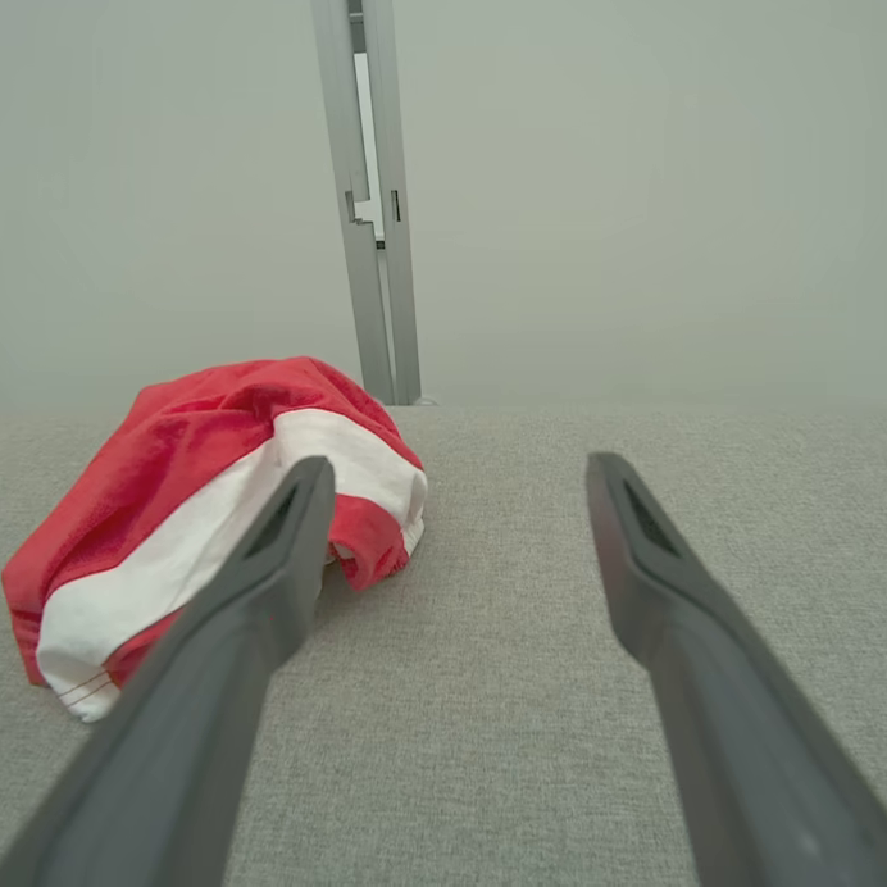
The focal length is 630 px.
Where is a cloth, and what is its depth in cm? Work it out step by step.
Location: (137, 536)
Edge pixels: (9, 608), (391, 422)
Apparent size = √((391 − 9)² + (608 − 422)²) = 425 px
Physical size ≈ 17.6 cm
Depth = focal length × physical size / apparent size = 630 × 17.6 / 425 = 26.1 cm
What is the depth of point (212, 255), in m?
0.777
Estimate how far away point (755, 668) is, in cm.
6.8
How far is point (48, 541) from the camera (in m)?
0.260
